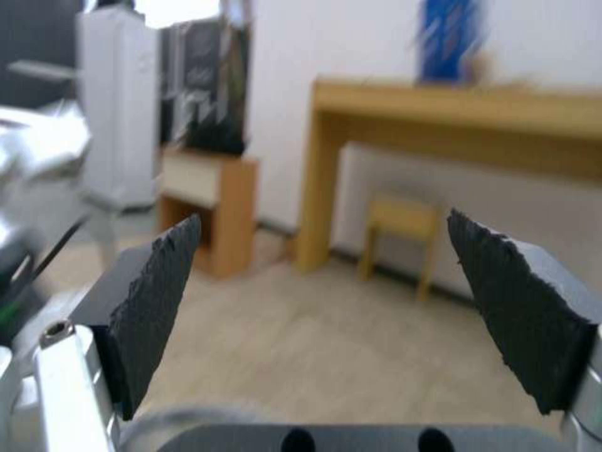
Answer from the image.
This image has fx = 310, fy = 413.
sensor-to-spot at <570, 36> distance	1.31 m
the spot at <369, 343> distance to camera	1.19 m
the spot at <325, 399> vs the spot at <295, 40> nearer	the spot at <325, 399>
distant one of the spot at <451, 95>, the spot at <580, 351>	the spot at <451, 95>
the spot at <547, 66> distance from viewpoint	1.36 m
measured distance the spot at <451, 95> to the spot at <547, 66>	0.48 m
